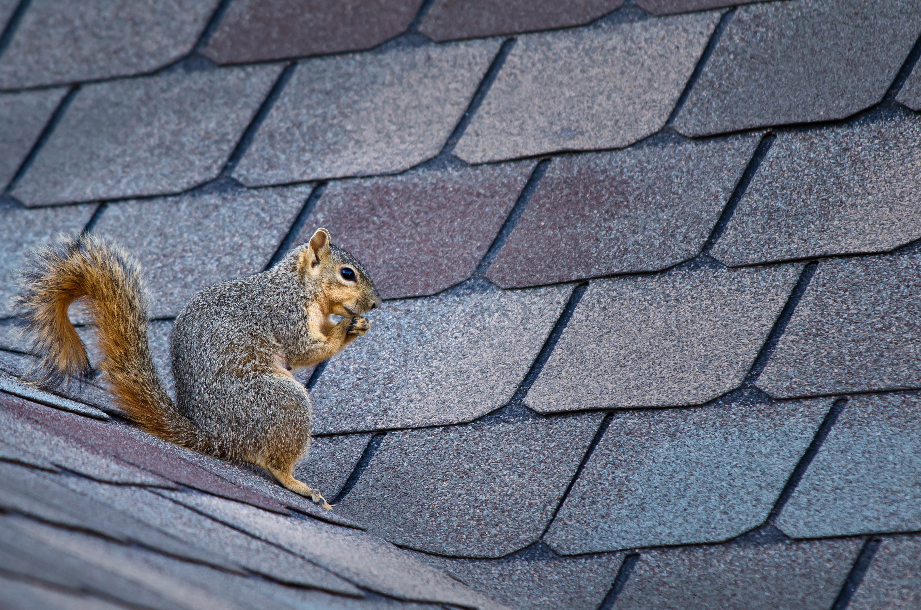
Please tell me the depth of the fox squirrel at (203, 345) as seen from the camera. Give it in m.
0.90 m
